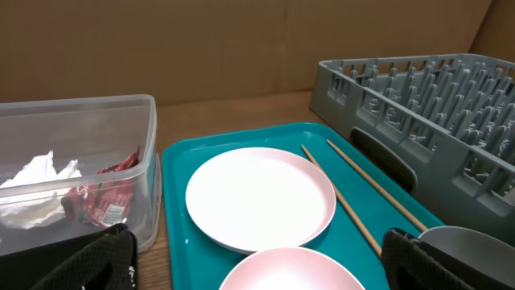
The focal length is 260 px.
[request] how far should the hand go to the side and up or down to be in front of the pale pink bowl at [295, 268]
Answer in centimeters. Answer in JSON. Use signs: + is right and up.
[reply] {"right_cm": 3.3, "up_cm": -12.5}
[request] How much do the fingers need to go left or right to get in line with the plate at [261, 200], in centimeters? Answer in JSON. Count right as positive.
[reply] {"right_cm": 0.5}
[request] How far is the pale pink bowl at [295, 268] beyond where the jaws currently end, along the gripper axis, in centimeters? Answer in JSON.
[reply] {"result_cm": 8.7}
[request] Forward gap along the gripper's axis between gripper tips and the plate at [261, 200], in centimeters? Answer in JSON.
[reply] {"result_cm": 20.3}
